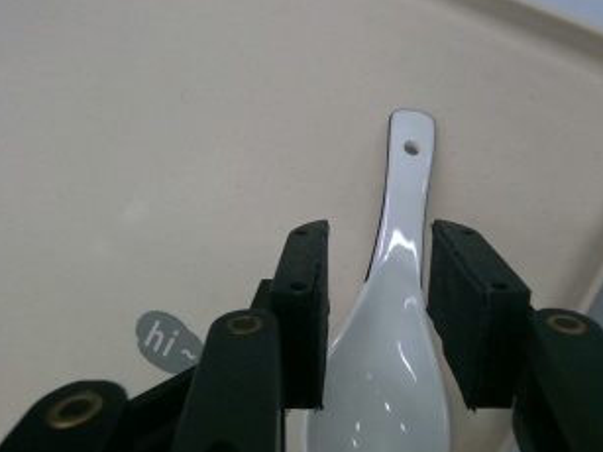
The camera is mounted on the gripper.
The white ceramic spoon at (391, 319) lies at roughly 0.12 meters from the camera.
The direct distance between the spot at (222, 366) and the white ceramic spoon at (391, 319) works out to 0.07 meters.
Seen from the camera, the spot at (468, 93) lies at a depth of 0.16 meters.
